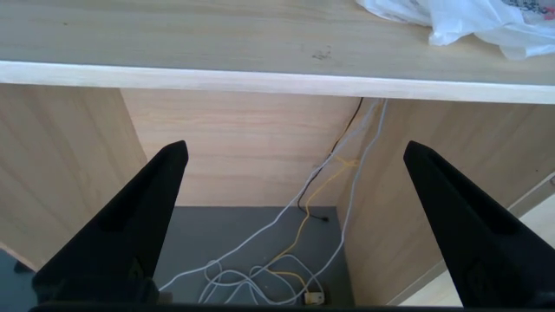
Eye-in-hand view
- Work out how far pixel (x=530, y=54) is from the camera's viewpoint.
- about 24.7cm
- How far is pixel (x=123, y=135) from me, looking through this camera?
- about 80.2cm
- Would pixel (x=426, y=48) be farther from the viewpoint than pixel (x=258, y=256)?
- no
- Pixel (x=235, y=79): more than 41cm from the lens or not?
- no
- depth of pixel (x=234, y=267)
- about 105.6cm
